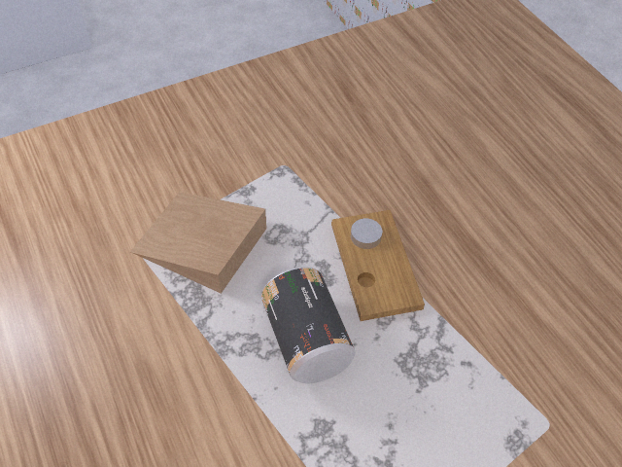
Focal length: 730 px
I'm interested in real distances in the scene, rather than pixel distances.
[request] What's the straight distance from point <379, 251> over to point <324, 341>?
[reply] approx. 18.6 centimetres
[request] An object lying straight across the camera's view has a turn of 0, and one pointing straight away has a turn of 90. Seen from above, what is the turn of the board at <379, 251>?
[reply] approx. 78 deg
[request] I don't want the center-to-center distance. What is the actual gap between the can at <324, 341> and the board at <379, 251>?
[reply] approx. 3.5 centimetres
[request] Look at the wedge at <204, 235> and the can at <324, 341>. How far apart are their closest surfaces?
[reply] approx. 5.7 centimetres
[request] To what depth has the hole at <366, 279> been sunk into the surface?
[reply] approx. 1.0 centimetres
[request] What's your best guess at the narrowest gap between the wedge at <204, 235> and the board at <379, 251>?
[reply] approx. 8.3 centimetres
